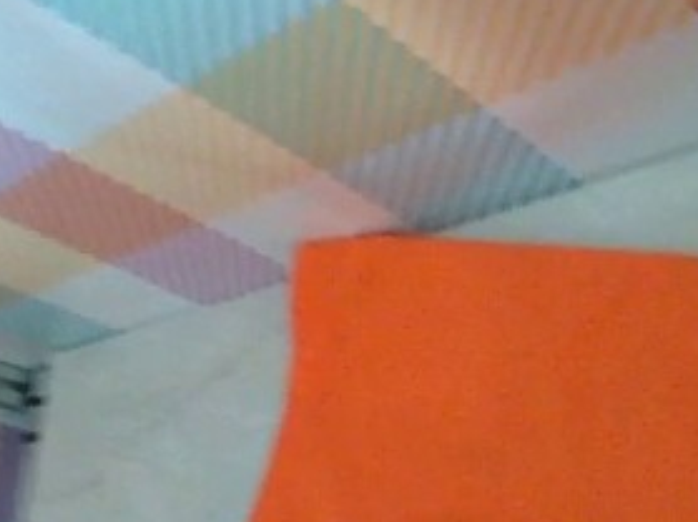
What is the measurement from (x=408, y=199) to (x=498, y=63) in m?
0.110

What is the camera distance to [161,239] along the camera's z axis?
0.542 metres

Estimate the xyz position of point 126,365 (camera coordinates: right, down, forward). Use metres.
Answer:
(-0.152, 0.071, 0.661)

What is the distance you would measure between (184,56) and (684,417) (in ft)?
0.780

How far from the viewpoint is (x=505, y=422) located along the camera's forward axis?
0.441 m

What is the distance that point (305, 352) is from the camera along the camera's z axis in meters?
0.532

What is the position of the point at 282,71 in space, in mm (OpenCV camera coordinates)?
(-27, -74, 398)

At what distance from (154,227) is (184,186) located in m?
0.053

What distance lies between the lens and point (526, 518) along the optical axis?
418mm

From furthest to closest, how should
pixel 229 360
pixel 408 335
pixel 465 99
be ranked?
pixel 229 360, pixel 408 335, pixel 465 99

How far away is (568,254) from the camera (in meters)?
0.446

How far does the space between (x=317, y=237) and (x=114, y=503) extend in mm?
235

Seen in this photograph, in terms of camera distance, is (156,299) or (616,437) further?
(156,299)

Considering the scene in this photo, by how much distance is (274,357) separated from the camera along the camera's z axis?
0.563 meters

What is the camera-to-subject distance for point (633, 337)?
1.359 feet

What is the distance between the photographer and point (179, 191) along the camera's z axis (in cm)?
49.2

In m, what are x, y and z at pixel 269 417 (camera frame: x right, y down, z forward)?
(-0.045, 0.088, 0.549)

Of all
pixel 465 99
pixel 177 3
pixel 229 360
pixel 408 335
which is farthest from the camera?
pixel 229 360

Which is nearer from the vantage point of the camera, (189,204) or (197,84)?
(197,84)

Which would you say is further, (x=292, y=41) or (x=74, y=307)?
(x=74, y=307)

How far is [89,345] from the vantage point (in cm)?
70.5

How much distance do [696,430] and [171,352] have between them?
1.143ft

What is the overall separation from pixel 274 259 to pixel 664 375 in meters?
0.232
